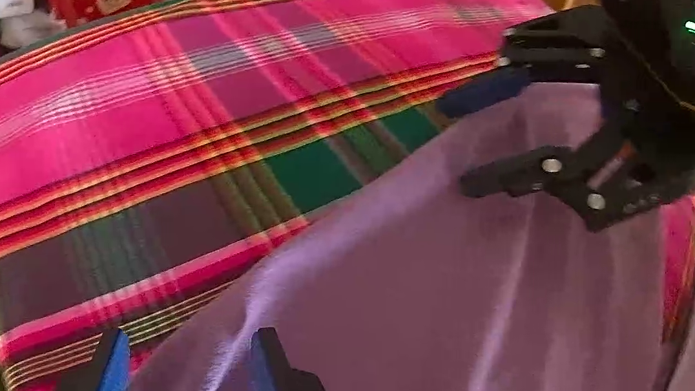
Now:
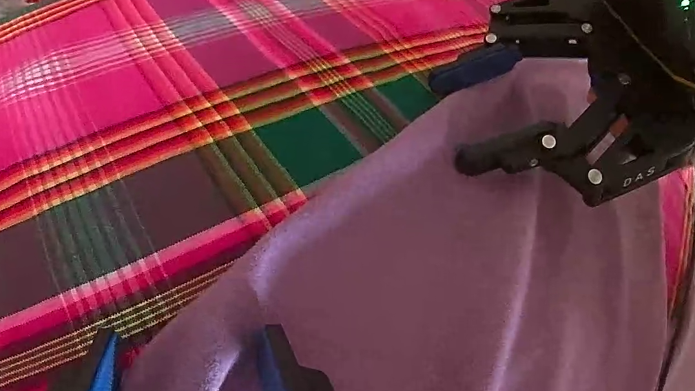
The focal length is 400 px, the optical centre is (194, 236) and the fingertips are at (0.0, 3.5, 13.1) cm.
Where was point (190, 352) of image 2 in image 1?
[193, 356]
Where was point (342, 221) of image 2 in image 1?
[340, 243]
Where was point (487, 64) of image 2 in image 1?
[500, 86]
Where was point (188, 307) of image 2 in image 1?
[196, 316]
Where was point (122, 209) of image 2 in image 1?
[142, 229]
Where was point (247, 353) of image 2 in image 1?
[245, 358]
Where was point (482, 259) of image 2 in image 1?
[479, 277]
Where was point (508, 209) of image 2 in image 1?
[507, 230]
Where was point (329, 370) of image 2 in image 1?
[321, 373]
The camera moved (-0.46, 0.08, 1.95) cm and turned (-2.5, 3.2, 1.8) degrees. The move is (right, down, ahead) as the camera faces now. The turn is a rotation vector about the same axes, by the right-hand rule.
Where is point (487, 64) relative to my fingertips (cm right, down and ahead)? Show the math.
Match in image 1: (500, 86)
Lens distortion: too large to triangulate
Depth by eye ≈ 15.4 cm
Right of the camera ≈ 15.4 cm
Down from the camera ≈ -9.1 cm
From the fingertips = (right, down, depth) - fingertips = (15.4, -9.1, 15.4) - (0.0, 3.5, 13.1) = (15.4, -12.6, 2.3) cm
Is that point where the fingertips would close? no
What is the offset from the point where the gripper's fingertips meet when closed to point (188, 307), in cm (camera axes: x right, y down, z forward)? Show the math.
Match in image 1: (196, 316)
Lens distortion: small
Without the rotation = (196, 316) rotated by (2.5, -3.2, -1.8) degrees = (176, 298)
Disparity in x = 176 - 188 = -12 px
Pixels from centre = 176 - 194 = -18 px
Depth = (focal length * move right - pixels from centre * move ahead) / disparity = (400 * (-0.46) - (-18) * 1.95) / (-12) = (-184 - (-35.1)) / (-12) = -148.9 / (-12) = 12.4 cm
Right of the camera = (x - centre x) * depth / focal length = (188 - 194) * 12.4 / 400 = -0.2 cm
Down from the camera = (y - centre y) * depth / focal length = (307 - 236) * 12.4 / 400 = 2.2 cm
From the fingertips = (right, down, depth) - fingertips = (-0.2, 2.2, 12.4) - (0.0, 3.5, 13.1) = (-0.2, -1.3, -0.7) cm
Is that point where the fingertips would close? maybe
